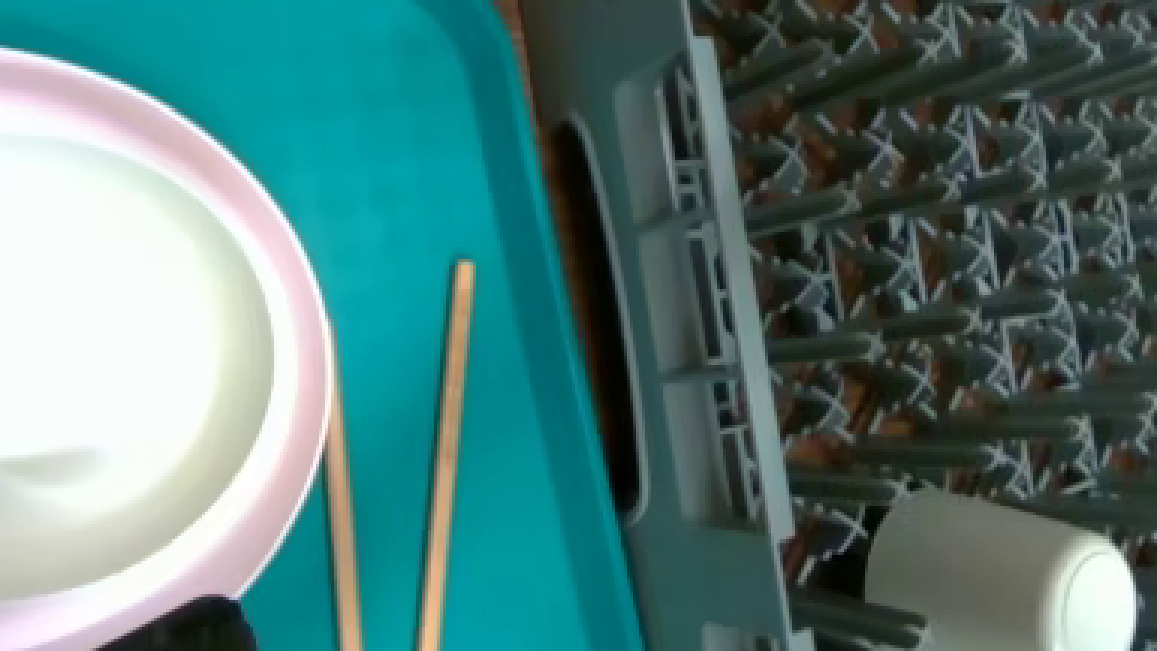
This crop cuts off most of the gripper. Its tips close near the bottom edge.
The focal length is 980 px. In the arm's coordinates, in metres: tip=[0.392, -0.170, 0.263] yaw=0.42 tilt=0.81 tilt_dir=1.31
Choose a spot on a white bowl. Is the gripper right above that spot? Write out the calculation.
White bowl: at (16, 336)
Spot straight below the gripper: (274, 502)
Error right in the picture ≈ -0.071 m
Error up in the picture ≈ 0.048 m
Picture right, in the arm's axes = (cos(yaw), sin(yaw)) = (cos(0.42), sin(0.42)) = (0.913, 0.408)
Picture up, in the arm's axes = (-sin(yaw), cos(yaw)) = (-0.408, 0.913)
Move = error right * picture right + error up * picture up = -0.071 * (0.913, 0.408) + 0.048 * (-0.408, 0.913) = (-0.084, 0.015) m
Target = tip + move = (0.392, -0.170) + (-0.084, 0.015) = (0.308, -0.155) m
Distance to move = sqrt((-0.084)^2 + 0.015^2) = 0.085 m
Lined up (within 0.02 m)? 0.085 >= 0.02, so no
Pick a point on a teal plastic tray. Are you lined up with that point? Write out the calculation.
Teal plastic tray: at (317, 40)
Spot straight below the gripper: (274, 502)
Error right in the picture ≈ 0.007 m
Error up in the picture ≈ 0.157 m
Picture right, in the arm's axes = (cos(yaw), sin(yaw)) = (cos(0.42), sin(0.42)) = (0.913, 0.408)
Picture up, in the arm's axes = (-sin(yaw), cos(yaw)) = (-0.408, 0.913)
Move = error right * picture right + error up * picture up = 0.007 * (0.913, 0.408) + 0.157 * (-0.408, 0.913) = (-0.058, 0.146) m
Target = tip + move = (0.392, -0.170) + (-0.058, 0.146) = (0.334, -0.024) m
Distance to move = sqrt((-0.058)^2 + 0.146^2) = 0.157 m
Lined up (within 0.02 m)? 0.157 >= 0.02, so no
